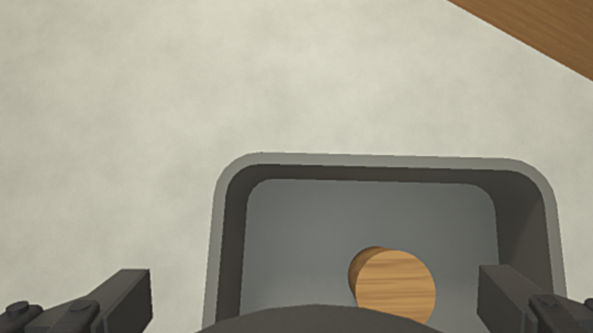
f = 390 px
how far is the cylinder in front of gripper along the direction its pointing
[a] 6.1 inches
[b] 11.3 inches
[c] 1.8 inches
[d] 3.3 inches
[d]
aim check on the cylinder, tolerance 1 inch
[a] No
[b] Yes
[a]
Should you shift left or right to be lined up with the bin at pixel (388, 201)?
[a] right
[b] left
[a]
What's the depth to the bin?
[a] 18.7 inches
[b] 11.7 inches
[b]
